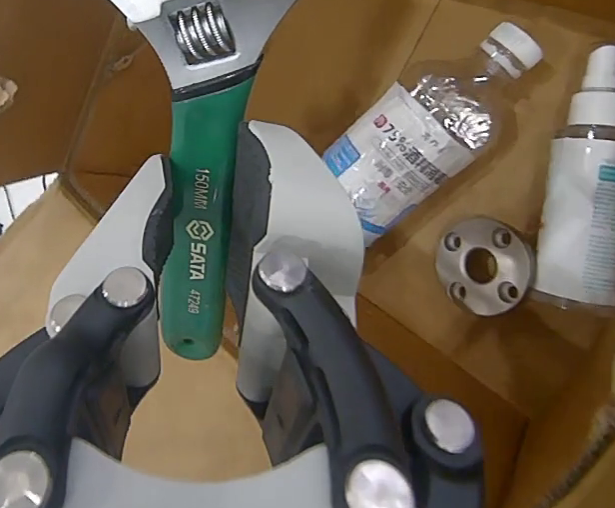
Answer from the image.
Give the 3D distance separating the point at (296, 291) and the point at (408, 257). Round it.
27cm.
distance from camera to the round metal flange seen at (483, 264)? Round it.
31cm.
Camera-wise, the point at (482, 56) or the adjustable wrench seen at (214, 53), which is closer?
The adjustable wrench seen at (214, 53).
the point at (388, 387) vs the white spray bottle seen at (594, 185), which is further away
The white spray bottle seen at (594, 185).
